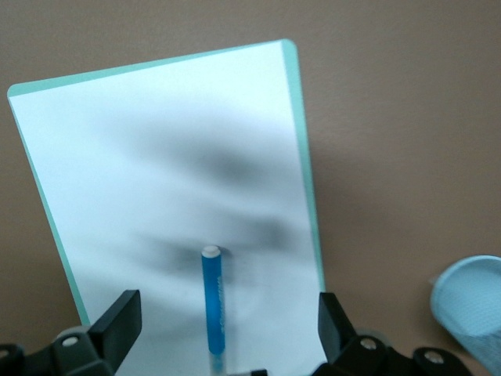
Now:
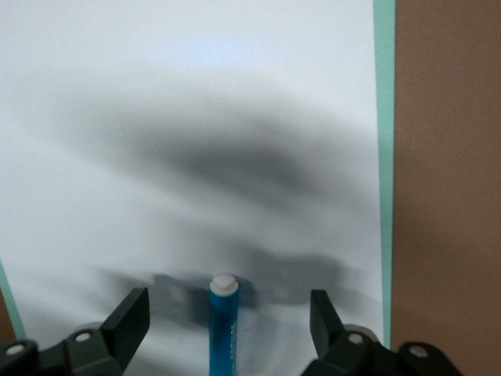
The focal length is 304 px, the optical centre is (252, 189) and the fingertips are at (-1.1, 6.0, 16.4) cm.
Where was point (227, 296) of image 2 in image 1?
[213, 257]
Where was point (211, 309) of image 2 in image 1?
[204, 266]
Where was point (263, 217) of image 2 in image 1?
[235, 195]
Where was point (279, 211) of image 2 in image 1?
[244, 190]
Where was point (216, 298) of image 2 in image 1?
[206, 259]
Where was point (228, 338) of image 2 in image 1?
[216, 285]
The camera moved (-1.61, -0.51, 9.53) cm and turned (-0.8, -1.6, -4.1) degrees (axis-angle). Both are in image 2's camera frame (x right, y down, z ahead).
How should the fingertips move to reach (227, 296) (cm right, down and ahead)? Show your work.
Same point in image 1: (213, 257)
Lens distortion: small
Without the rotation = (213, 257) rotated by (0.8, 1.6, 4.1) degrees = (217, 250)
Disparity in y = 250 - 296 = -46 px
Pixels from centre = 250 - 189 = 61 px
Depth = (focal length * move down - pixels from centre * move ahead) / disparity = (304 * (-0.51) - 61 * 9.53) / (-46) = (-155.04 - 581.33) / (-46) = -736.37 / (-46) = 16.0 cm
Right of the camera = (x - centre x) * depth / focal length = (227 - 252) * 16.0 / 304 = -1.3 cm
Down from the camera = (y - centre y) * depth / focal length = (296 - 189) * 16.0 / 304 = 5.6 cm
Offset = (right, down, depth) - fingertips = (-1.3, 5.6, 16.0) - (-1.1, 6.0, 16.4) = (-0.2, -0.4, -0.4) cm
Would closing now pinch that exact spot? yes
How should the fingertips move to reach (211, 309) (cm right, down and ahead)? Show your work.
Same point in image 1: (204, 266)
Lens distortion: small
Without the rotation = (204, 266) rotated by (0.8, 1.6, 4.1) degrees = (208, 258)
Disparity in y = 258 - 309 = -51 px
Pixels from centre = 258 - 189 = 69 px
Depth = (focal length * move down - pixels from centre * move ahead) / disparity = (304 * (-0.51) - 69 * 9.53) / (-51) = (-155.04 - 657.57) / (-51) = -812.61 / (-51) = 15.9 cm
Right of the camera = (x - centre x) * depth / focal length = (211 - 252) * 15.9 / 304 = -2.1 cm
Down from the camera = (y - centre y) * depth / focal length = (309 - 189) * 15.9 / 304 = 6.3 cm
Offset = (right, down, depth) - fingertips = (-2.1, 6.3, 15.9) - (-1.1, 6.0, 16.4) = (-1.0, 0.3, -0.5) cm
Would closing now pinch that exact spot? yes
